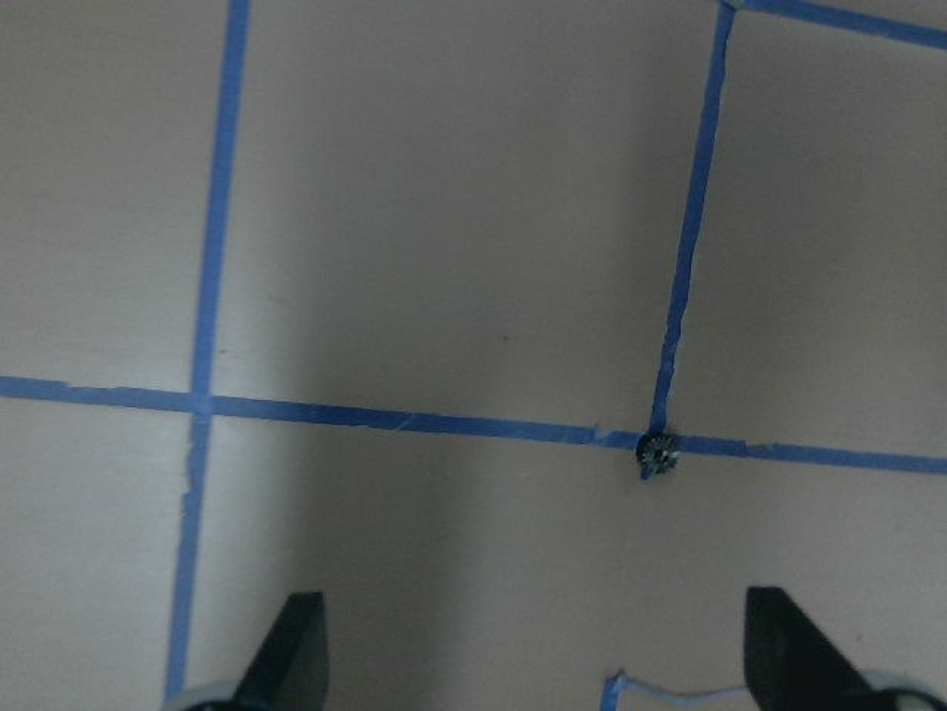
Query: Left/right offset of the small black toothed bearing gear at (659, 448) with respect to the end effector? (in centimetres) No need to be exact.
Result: Right: 9 cm.
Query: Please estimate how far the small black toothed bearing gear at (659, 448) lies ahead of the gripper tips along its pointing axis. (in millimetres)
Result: 223 mm.
